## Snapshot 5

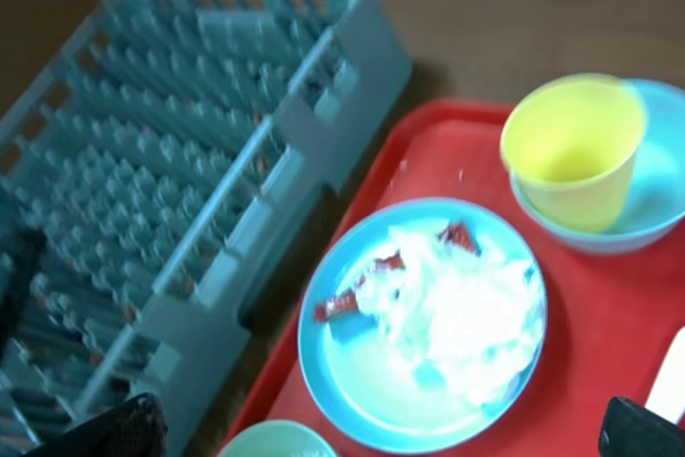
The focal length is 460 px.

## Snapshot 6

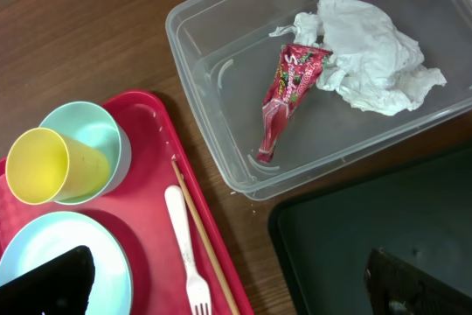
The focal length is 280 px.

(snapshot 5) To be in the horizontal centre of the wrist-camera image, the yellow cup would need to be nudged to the left.
